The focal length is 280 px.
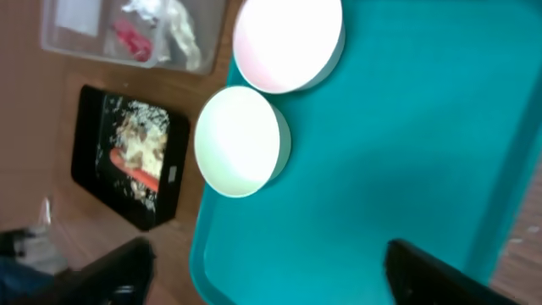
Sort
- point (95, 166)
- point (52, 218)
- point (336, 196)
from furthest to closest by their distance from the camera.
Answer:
point (52, 218)
point (95, 166)
point (336, 196)

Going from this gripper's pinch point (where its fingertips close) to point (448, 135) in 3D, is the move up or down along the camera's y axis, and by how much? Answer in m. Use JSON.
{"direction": "up", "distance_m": 0.048}

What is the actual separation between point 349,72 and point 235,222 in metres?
0.23

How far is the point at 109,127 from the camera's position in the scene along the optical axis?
20.46 inches

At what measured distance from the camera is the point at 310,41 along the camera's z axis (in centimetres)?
26.1

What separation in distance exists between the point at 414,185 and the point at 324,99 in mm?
121

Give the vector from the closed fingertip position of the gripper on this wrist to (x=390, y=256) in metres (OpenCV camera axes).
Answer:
(0.041, 0.000, -0.004)

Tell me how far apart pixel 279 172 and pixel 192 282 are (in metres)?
0.22

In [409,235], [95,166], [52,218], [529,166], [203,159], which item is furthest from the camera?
[52,218]

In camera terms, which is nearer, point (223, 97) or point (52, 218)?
point (223, 97)

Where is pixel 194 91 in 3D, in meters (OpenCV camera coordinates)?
(-0.109, -0.088, 0.401)

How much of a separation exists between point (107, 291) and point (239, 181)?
253 mm

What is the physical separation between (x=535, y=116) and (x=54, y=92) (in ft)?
2.67

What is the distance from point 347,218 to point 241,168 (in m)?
0.13

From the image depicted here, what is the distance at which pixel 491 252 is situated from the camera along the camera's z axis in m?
0.21

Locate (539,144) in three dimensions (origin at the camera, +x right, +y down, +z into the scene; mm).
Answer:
(193, -5, 194)

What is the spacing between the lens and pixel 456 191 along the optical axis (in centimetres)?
23.1

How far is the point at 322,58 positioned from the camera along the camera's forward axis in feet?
0.81

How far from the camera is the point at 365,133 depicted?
0.27m

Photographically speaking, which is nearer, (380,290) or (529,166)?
(529,166)

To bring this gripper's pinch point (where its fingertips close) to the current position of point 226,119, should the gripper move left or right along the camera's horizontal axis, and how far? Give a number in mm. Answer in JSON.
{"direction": "left", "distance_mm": 51}

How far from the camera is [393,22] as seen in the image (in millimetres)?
256

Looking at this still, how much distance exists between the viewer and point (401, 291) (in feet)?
0.27

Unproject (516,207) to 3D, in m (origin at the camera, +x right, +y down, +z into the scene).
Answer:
(0.185, 0.042, 0.204)

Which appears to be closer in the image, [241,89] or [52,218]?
[241,89]

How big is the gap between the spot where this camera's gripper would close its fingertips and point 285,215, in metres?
0.23

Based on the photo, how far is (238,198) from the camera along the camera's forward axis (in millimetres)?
358
